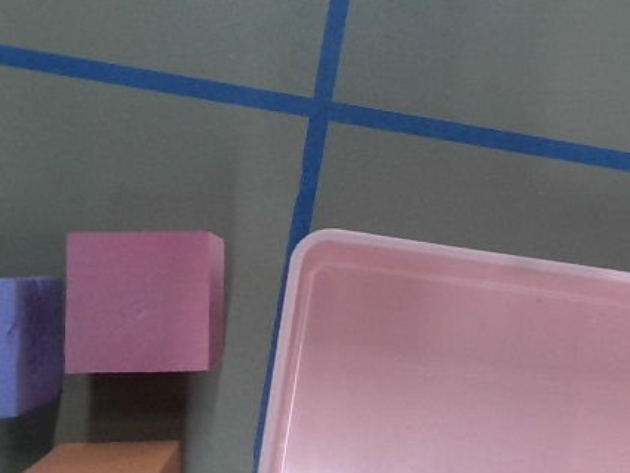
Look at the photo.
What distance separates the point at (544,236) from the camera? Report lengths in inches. Roughly 14.3in.
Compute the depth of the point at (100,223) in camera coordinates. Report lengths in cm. Estimated at 35.3cm.
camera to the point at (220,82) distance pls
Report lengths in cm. Roughly 36.0cm.
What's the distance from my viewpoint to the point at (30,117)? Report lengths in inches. I'd estimate 14.0in.
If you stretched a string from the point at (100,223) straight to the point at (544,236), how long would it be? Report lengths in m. Around 0.233m.
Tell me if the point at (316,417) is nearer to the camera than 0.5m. Yep
